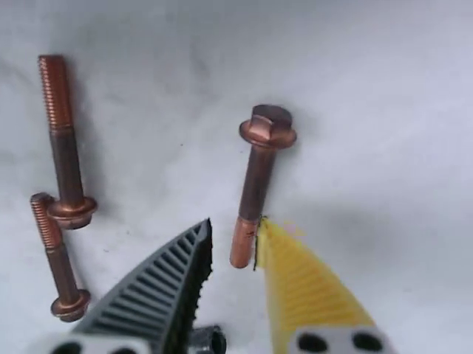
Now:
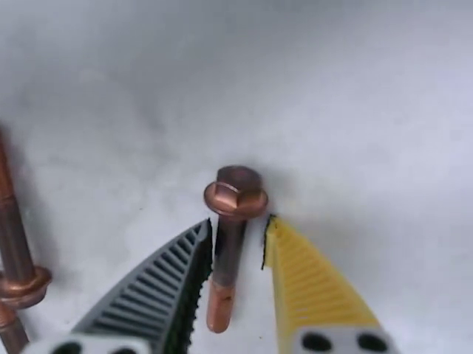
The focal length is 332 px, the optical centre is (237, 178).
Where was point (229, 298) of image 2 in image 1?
[253, 233]
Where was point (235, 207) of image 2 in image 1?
[268, 138]
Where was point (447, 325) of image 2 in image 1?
[459, 276]
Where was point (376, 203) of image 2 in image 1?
[399, 147]
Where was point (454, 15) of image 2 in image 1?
out of view
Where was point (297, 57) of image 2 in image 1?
out of view
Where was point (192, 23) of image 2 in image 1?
out of view
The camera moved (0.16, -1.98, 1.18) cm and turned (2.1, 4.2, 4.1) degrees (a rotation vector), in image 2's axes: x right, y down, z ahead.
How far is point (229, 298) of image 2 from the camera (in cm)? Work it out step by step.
Same point in image 1: (253, 233)
Lens distortion: small
With the camera's turn undone = (253, 233) rotated by (-2.1, -4.2, -4.1) degrees = (233, 245)
Parallax in y = 245 - 298 = -53 px
Pixels from centre = 245 - 178 = 67 px
Depth = (focal length × move down - pixels from centre × move ahead) / parallax = (332 × (-1.98) - 67 × 1.18) / (-53) = (-657.36 - 79.06) / (-53) = -736.42 / (-53) = 13.9 cm
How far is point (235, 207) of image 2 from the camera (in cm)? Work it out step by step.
Same point in image 1: (268, 138)
Lens distortion: small
With the camera's turn undone = (268, 138) rotated by (-2.1, -4.2, -4.1) degrees = (241, 149)
Parallax in y = 149 - 207 = -58 px
Pixels from centre = 149 - 178 = -29 px
Depth = (focal length × move down - pixels from centre × move ahead) / parallax = (332 × (-1.98) - (-29) × 1.18) / (-58) = (-657.36 - (-34.22)) / (-58) = -623.14 / (-58) = 10.7 cm
